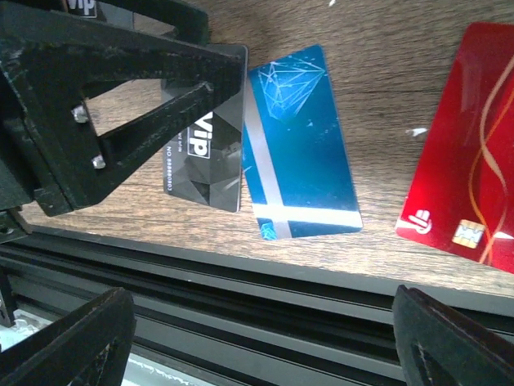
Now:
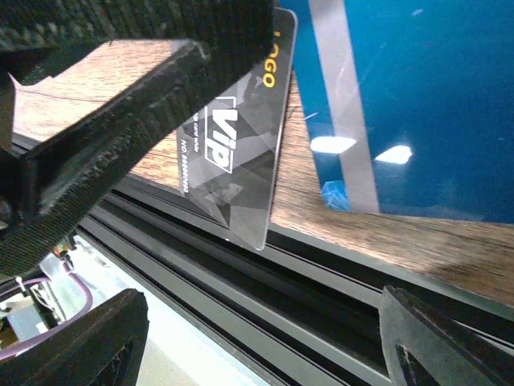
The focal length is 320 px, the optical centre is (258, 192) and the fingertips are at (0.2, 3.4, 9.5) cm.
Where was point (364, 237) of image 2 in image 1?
[285, 253]
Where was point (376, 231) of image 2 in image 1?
[291, 248]
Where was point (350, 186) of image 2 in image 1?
[275, 225]
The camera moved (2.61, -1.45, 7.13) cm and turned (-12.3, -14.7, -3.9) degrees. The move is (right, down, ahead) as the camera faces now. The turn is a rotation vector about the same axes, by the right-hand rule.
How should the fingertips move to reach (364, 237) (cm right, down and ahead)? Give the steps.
Same point in image 1: (285, 253)
Lens distortion: small
Without the rotation = (285, 253) rotated by (12.3, 14.7, 3.9) degrees = (368, 189)
Disparity in y = 189 - 237 = -48 px
Pixels from centre = 189 - 192 = -3 px
Depth = (focal length * move down - pixels from centre * move ahead) / disparity = (320 * (-1.45) - (-3) * 7.13) / (-48) = (-464 - (-21.39)) / (-48) = -442.61 / (-48) = 9.2 cm
Right of the camera = (x - centre x) * depth / focal length = (364 - 258) * 9.2 / 320 = 3.0 cm
Down from the camera = (y - centre y) * depth / focal length = (237 - 192) * 9.2 / 320 = 1.3 cm
From the fingertips = (right, down, depth) - fingertips = (3.0, 1.3, 9.2) - (0.2, 3.4, 9.5) = (2.8, -2.1, -0.3) cm
Between the fingers? no
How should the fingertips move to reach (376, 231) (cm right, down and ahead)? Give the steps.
Same point in image 1: (291, 248)
Lens distortion: small
Without the rotation = (291, 248) rotated by (12.3, 14.7, 3.9) degrees = (375, 185)
Disparity in y = 185 - 231 = -46 px
Pixels from centre = 185 - 192 = -7 px
Depth = (focal length * move down - pixels from centre * move ahead) / disparity = (320 * (-1.45) - (-7) * 7.13) / (-46) = (-464 - (-49.91)) / (-46) = -414.09 / (-46) = 9.0 cm
Right of the camera = (x - centre x) * depth / focal length = (376 - 258) * 9.0 / 320 = 3.3 cm
Down from the camera = (y - centre y) * depth / focal length = (231 - 192) * 9.0 / 320 = 1.1 cm
From the fingertips = (right, down, depth) - fingertips = (3.3, 1.1, 9.0) - (0.2, 3.4, 9.5) = (3.1, -2.3, -0.5) cm
Between the fingers? no
